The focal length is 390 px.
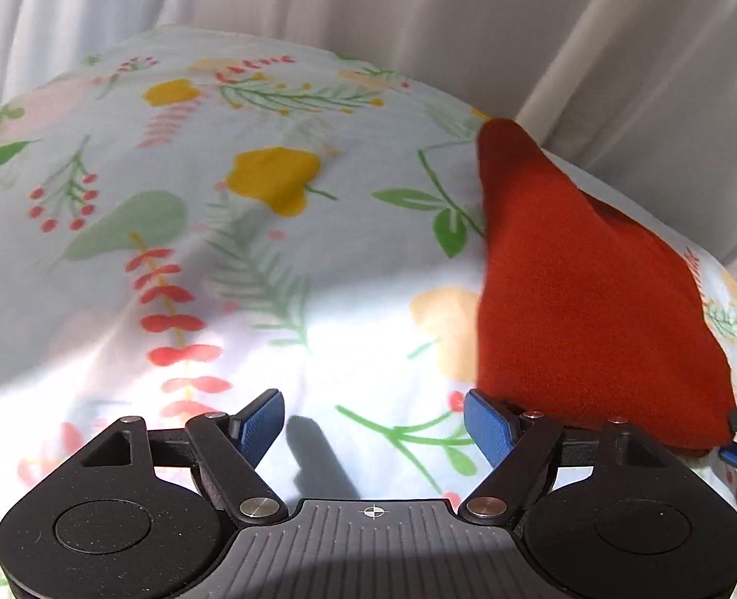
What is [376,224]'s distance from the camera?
0.27m

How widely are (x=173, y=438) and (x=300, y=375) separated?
103 mm

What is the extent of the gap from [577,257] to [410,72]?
0.39 meters

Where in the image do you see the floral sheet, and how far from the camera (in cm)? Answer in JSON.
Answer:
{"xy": [248, 282], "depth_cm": 21.2}

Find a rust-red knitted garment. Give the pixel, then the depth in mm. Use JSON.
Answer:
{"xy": [577, 297], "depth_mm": 183}

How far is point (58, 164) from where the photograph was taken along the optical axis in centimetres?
23.2

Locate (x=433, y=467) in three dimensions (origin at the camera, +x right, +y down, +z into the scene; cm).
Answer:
(3.1, 8.1, 17.2)

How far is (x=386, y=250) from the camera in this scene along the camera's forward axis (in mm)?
252

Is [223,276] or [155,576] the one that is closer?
[155,576]

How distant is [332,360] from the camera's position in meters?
0.20

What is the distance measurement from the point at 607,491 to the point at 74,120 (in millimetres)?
457

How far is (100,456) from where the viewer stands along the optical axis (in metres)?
0.07

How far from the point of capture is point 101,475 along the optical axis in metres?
0.06

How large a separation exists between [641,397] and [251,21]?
0.63 metres

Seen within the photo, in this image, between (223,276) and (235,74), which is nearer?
(223,276)

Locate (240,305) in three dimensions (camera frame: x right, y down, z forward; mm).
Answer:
(-69, 3, 202)

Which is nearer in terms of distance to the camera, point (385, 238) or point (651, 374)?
point (651, 374)

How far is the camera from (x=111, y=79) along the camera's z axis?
1.071 feet

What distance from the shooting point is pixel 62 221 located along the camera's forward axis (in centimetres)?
20.2
